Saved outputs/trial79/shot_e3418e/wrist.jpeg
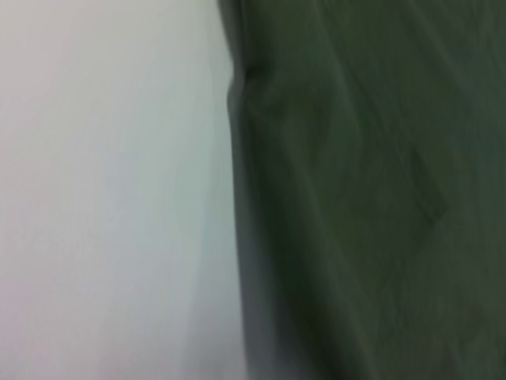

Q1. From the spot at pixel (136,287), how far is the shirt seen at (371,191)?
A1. ~5.7 inches

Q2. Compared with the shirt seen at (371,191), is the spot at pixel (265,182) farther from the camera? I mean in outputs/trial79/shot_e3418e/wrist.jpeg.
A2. no

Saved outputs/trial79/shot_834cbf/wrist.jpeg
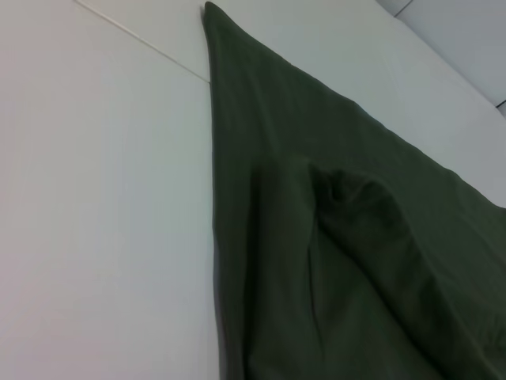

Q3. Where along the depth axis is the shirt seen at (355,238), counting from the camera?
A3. ~12.6 inches

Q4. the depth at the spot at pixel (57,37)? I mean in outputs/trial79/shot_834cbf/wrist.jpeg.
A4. ~10.6 inches

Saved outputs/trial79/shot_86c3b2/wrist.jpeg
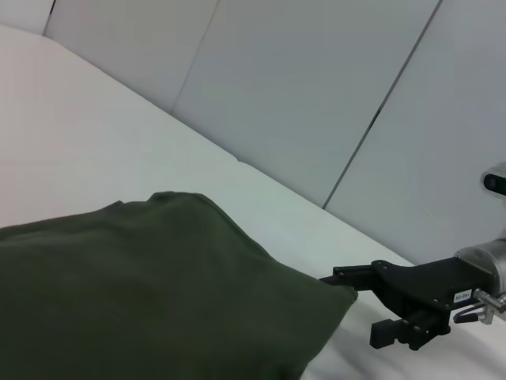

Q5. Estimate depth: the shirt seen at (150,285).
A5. ~14.7 inches

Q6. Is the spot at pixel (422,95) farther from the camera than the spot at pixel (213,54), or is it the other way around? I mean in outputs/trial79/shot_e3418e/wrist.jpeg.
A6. the spot at pixel (422,95)

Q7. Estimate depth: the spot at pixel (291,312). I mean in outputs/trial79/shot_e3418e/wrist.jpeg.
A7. ~8.4 inches

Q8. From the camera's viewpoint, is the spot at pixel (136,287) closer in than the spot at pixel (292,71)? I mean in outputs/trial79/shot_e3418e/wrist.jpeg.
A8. yes

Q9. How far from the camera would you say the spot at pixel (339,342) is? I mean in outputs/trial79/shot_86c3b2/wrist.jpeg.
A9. ~17.1 inches

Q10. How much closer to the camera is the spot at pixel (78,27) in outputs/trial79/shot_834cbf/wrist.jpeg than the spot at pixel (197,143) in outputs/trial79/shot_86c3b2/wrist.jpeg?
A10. 22.8 inches

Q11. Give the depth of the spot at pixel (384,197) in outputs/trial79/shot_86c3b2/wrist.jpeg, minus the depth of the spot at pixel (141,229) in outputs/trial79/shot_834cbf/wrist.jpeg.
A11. 22.8 inches

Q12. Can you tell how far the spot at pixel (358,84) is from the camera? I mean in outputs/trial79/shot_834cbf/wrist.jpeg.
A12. ~22.4 inches

